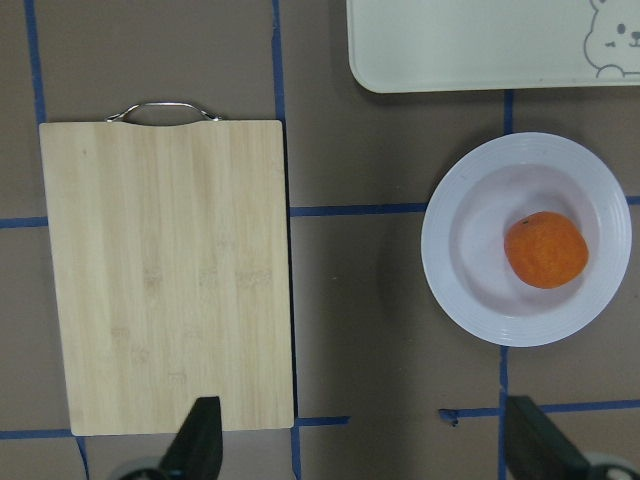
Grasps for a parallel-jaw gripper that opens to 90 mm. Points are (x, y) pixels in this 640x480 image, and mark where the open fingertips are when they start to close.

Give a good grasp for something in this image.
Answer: [[526, 290], [556, 206]]

